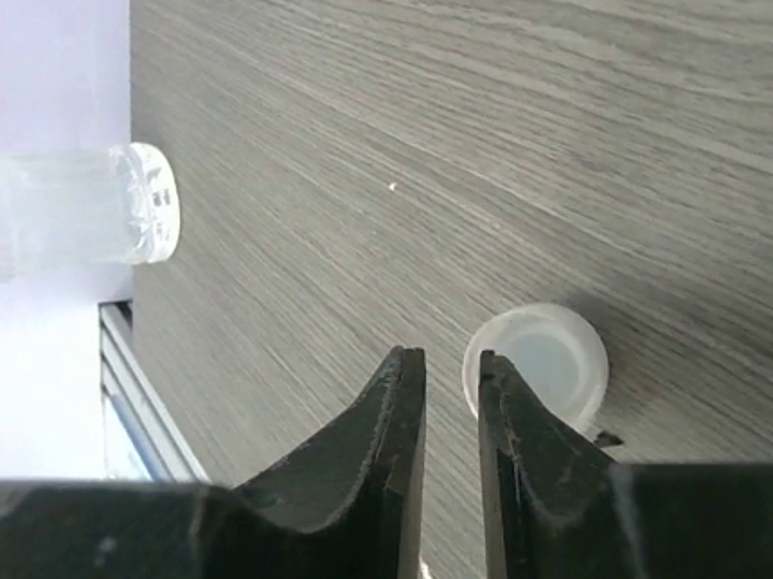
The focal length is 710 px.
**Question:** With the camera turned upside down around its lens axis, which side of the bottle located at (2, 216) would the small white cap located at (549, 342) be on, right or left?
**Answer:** left

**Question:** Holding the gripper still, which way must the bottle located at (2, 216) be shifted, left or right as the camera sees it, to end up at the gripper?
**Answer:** right

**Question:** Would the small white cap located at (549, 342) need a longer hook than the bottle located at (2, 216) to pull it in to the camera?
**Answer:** no

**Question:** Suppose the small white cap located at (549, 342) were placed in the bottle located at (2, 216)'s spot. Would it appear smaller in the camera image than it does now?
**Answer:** yes

